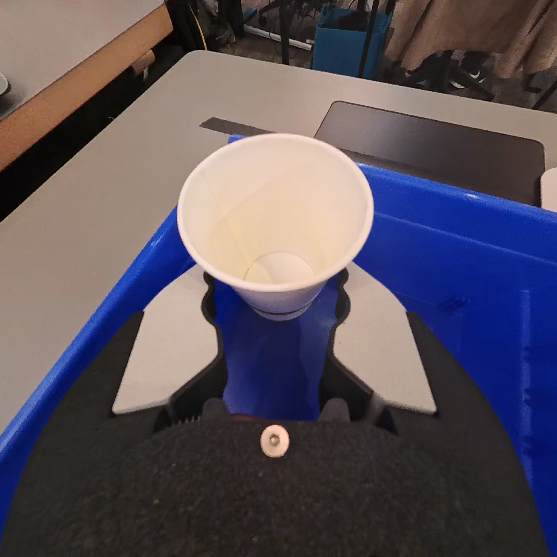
Input: what's the real distance the spot at pixel 392,391 to the spot at pixel 347,67
Answer in centimetres. Tell me briefly.
Output: ~202.9 cm
Input: Does the spot at pixel 347,67 lie farther from the camera than the spot at pixel 134,513? Write 1 for yes and 0 for no.
Output: 1
Input: Guess how far the spot at pixel 432,370 is from the lens. Answer in centimetres. Tell me briefly.
Output: Depth: 6.7 cm.
Input: How far does the spot at pixel 392,391 lie from the point of view of this shot? Answer in centimetres. Tell me briefly.
Output: Depth: 6.2 cm.
Input: What depth does the camera see the spot at pixel 507,215 at? Answer in centimetres. Tell me briefly.
Output: Roughly 11.7 cm from the viewpoint.
